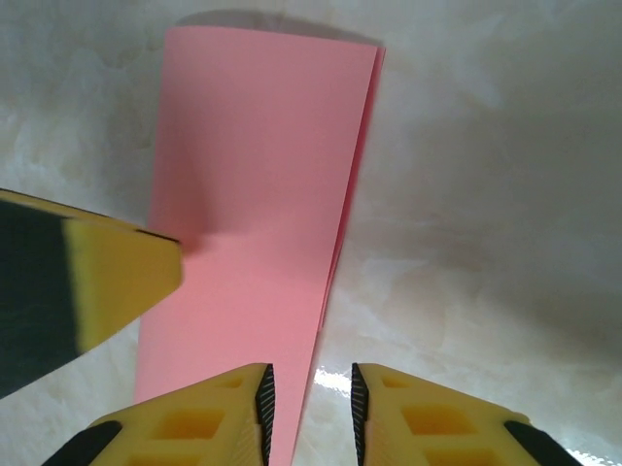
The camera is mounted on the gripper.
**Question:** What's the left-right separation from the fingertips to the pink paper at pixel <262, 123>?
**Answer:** Left: 0.8 inches.

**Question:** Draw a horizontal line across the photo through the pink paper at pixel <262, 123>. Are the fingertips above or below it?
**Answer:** Below.

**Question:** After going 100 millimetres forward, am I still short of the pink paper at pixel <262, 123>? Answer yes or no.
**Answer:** No.

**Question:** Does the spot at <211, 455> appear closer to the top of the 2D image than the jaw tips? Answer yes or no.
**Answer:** No.

